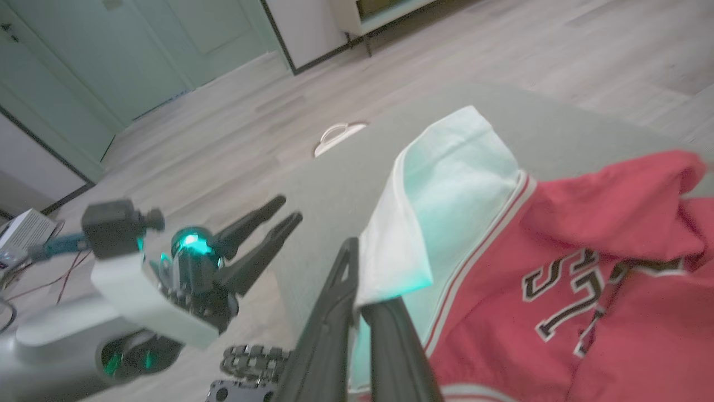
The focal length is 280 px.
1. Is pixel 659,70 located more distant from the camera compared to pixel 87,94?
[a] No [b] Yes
a
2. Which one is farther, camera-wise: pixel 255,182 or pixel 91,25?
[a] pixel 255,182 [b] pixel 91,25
b
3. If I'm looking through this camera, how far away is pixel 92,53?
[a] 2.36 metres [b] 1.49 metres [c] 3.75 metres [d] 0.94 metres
a
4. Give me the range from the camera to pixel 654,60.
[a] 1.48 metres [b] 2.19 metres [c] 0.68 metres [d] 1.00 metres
d
